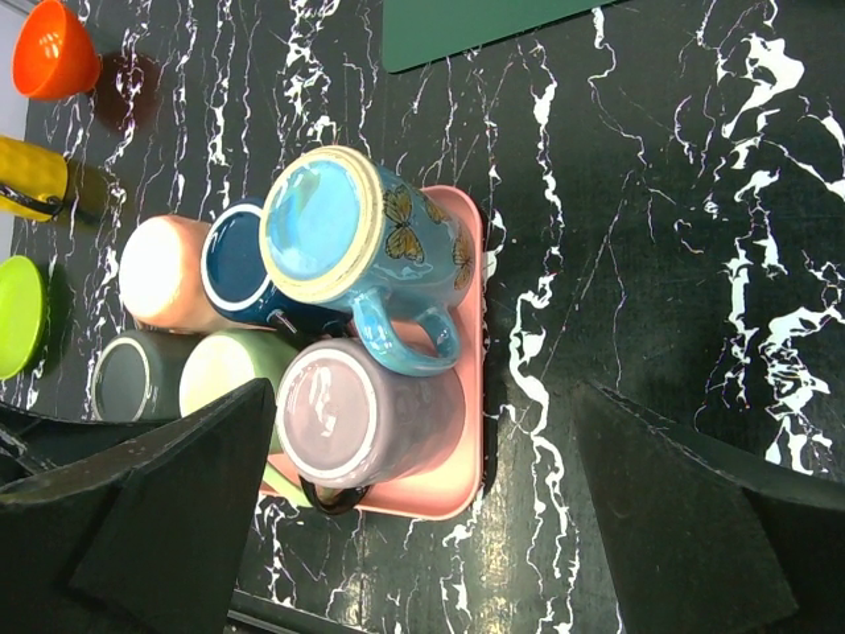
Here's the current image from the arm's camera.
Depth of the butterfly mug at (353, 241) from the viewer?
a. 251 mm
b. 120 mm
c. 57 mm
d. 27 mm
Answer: a. 251 mm
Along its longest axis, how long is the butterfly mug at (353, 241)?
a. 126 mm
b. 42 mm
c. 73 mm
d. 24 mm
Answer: a. 126 mm
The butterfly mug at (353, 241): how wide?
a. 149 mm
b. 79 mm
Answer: b. 79 mm
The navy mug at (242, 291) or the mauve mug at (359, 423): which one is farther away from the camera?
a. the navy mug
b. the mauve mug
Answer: a. the navy mug
